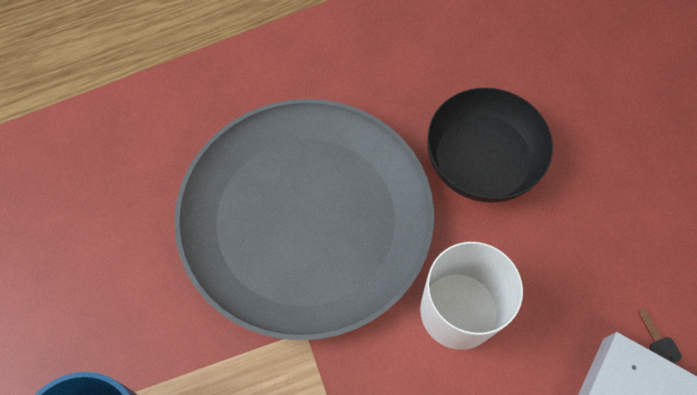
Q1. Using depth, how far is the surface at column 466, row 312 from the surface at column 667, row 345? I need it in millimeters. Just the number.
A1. 179

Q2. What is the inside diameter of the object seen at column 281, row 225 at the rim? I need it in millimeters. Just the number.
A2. 231

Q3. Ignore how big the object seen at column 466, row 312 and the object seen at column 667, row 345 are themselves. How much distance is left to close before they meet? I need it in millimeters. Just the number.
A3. 128

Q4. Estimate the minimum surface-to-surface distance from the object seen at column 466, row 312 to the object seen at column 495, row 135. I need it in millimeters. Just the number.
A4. 64

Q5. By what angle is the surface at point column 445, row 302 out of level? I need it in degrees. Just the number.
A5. 0

